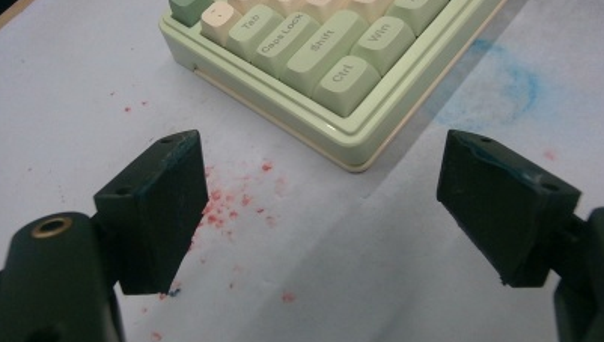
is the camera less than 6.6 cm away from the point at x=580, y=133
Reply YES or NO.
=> NO
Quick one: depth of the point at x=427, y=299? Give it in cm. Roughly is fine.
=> 11 cm, roughly.
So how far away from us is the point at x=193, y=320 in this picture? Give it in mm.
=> Approximately 129 mm.
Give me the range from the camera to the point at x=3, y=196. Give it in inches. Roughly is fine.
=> It's 8 in away.
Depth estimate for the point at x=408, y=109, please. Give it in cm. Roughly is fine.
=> I'd estimate 13 cm.
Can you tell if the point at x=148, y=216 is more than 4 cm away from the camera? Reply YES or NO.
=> YES
